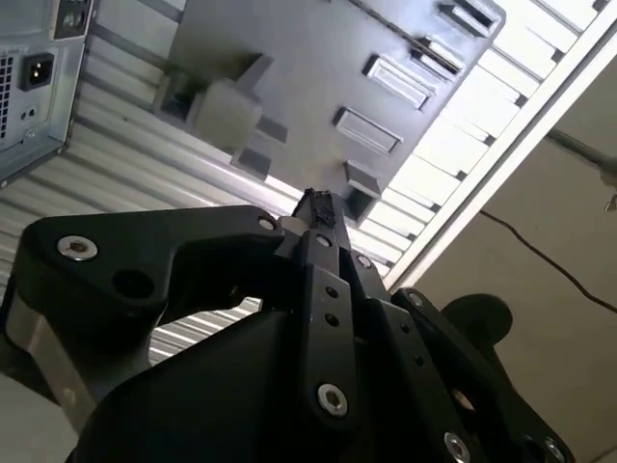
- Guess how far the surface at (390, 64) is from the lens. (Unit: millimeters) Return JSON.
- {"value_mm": 299}
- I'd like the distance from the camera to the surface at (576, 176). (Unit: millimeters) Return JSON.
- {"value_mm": 1239}
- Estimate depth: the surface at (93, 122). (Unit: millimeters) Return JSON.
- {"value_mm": 335}
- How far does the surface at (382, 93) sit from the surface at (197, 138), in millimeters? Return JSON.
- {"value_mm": 166}
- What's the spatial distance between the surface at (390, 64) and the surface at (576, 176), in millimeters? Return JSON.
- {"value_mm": 1246}
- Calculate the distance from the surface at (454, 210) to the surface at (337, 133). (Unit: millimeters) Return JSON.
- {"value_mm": 149}
